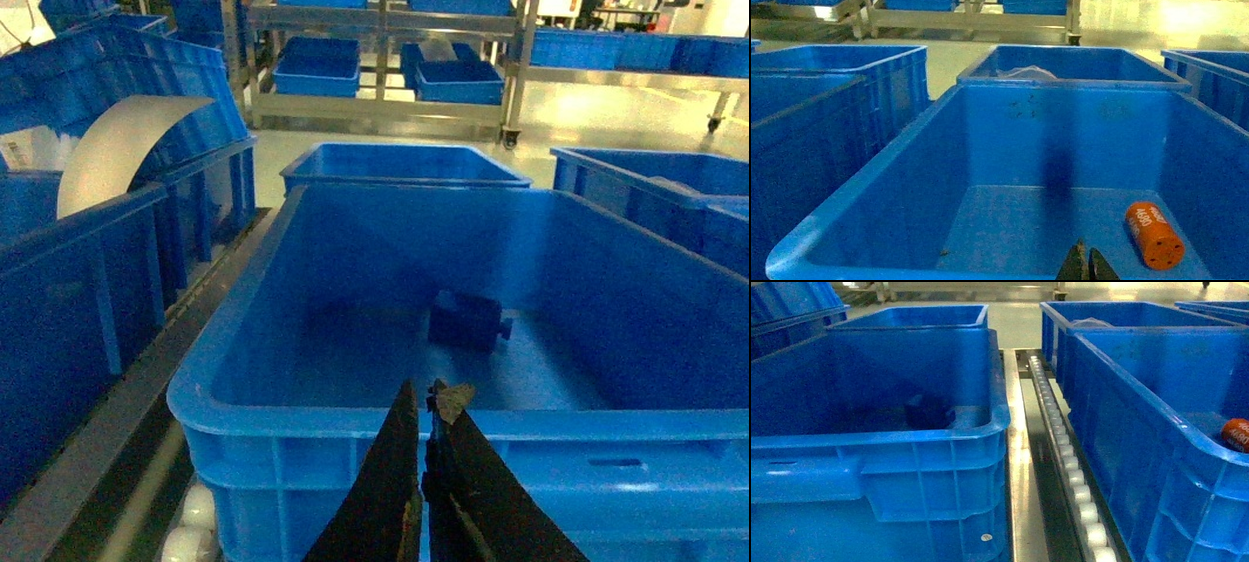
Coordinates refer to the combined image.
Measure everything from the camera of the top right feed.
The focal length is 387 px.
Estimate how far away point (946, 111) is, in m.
0.439
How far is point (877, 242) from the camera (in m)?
0.260
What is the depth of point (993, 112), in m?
0.555
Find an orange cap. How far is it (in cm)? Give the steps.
Pixel: (1153, 234)
Edge pixels: (1130, 206), (1173, 267)
Size in the image = √((1173 − 1130)² + (267 − 206)²) = 75 px
Physical size ≈ 8.1 cm
Depth = focal length × physical size / size in the image = 387 × 8.1 / 75 = 41.8 cm
